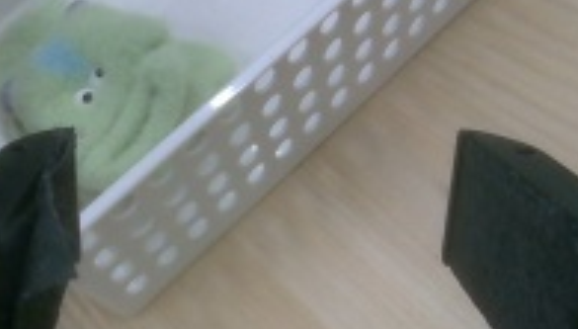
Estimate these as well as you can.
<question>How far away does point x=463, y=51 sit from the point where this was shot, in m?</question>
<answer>0.280</answer>
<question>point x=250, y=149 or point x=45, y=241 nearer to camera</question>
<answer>point x=45, y=241</answer>
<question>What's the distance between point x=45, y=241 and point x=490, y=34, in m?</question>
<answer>0.242</answer>
